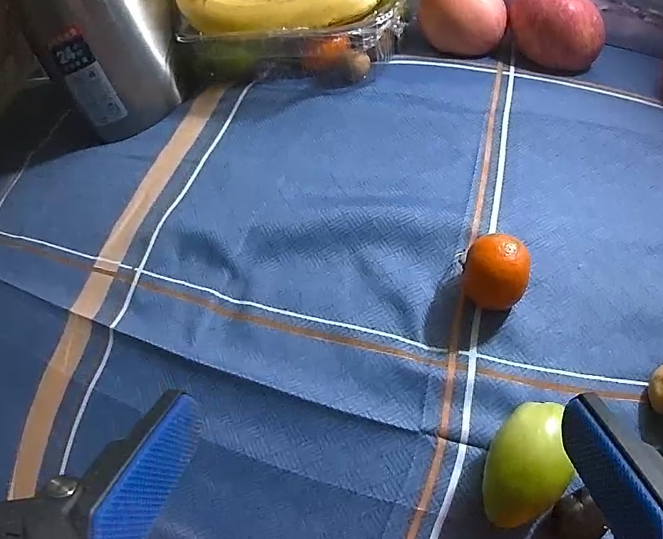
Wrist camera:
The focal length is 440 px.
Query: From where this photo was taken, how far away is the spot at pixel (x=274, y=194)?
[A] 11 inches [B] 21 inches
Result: A
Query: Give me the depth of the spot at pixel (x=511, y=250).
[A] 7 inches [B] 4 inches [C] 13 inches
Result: A
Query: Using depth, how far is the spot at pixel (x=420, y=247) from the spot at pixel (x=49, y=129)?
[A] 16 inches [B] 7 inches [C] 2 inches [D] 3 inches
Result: A
